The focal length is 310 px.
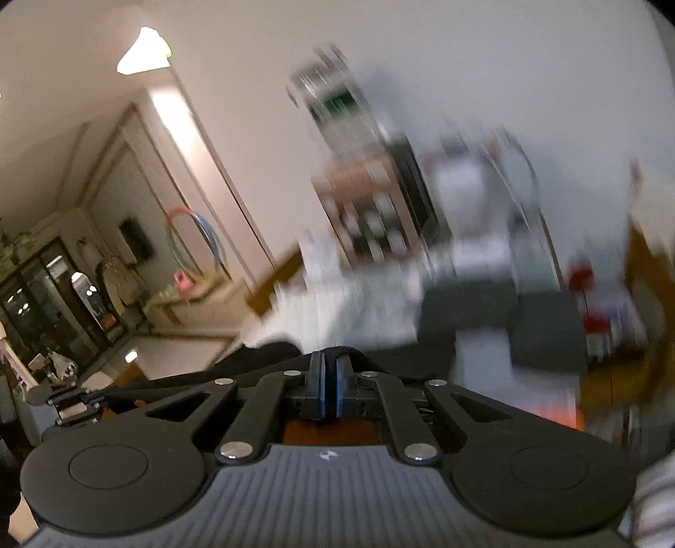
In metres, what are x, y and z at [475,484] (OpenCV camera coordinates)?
(0.027, 0.036, 0.044)

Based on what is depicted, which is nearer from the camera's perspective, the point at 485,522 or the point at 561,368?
the point at 485,522

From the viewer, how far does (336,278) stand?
1.030 meters

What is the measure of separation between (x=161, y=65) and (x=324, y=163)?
2.272 meters

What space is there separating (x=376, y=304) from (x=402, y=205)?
0.285m

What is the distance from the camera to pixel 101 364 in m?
4.004

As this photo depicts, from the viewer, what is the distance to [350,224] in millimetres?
955

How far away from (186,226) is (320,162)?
8.849ft

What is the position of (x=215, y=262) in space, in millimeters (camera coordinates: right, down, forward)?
(-1266, -246, 3331)

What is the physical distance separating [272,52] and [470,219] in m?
0.911

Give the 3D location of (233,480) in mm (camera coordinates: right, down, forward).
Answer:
(-18, 36, 47)

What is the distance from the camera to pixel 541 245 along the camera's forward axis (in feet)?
2.293

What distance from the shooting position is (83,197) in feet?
13.168

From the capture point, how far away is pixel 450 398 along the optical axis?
78 mm

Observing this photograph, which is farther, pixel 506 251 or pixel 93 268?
pixel 93 268

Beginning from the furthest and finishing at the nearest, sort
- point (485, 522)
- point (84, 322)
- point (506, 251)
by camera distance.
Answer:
point (84, 322) > point (506, 251) > point (485, 522)

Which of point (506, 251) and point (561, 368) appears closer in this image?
point (561, 368)

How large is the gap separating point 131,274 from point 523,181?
5266 mm

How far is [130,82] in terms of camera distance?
6.490ft

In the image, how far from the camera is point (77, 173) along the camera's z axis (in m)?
3.099

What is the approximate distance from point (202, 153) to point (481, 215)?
9.774ft

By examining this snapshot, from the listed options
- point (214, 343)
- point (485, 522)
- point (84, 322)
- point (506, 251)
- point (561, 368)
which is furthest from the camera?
point (84, 322)

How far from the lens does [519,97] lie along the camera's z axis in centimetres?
66.8
